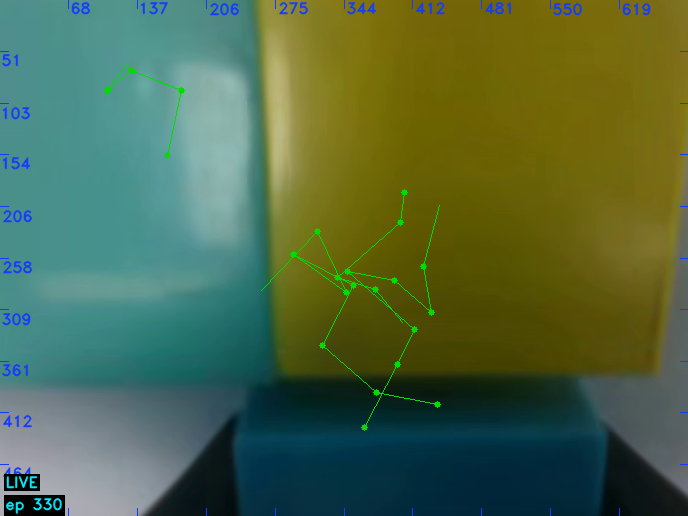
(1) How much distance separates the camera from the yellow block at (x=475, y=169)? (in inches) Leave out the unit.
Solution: 3.4
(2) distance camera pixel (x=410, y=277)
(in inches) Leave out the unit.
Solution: 3.5
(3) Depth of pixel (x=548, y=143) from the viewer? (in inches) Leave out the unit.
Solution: 3.4
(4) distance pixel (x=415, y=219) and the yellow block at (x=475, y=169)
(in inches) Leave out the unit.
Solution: 0.3
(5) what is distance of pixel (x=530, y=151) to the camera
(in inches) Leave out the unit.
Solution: 3.4
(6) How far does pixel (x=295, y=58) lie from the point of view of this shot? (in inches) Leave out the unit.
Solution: 3.3
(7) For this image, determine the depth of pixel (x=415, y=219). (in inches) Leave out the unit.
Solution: 3.5
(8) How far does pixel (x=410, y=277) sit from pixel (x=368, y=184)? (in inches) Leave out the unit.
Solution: 0.5
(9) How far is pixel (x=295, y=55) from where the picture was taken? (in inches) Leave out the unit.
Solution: 3.3
